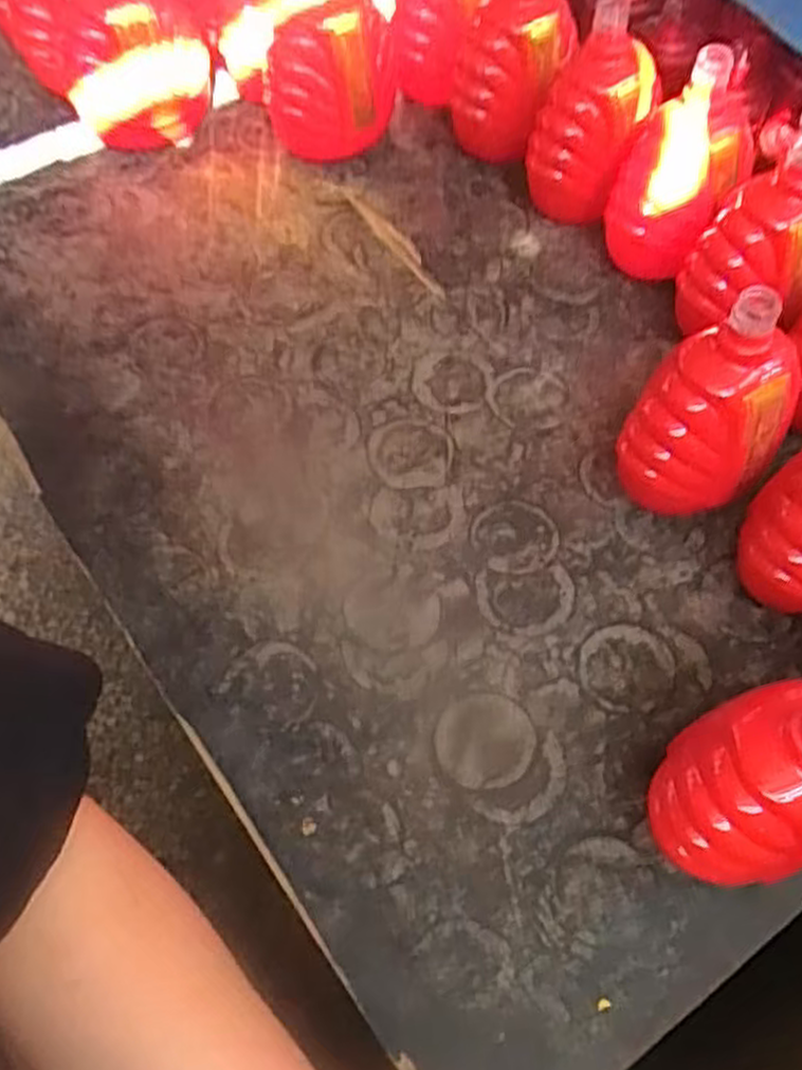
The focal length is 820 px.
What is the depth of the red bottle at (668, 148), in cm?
64.2
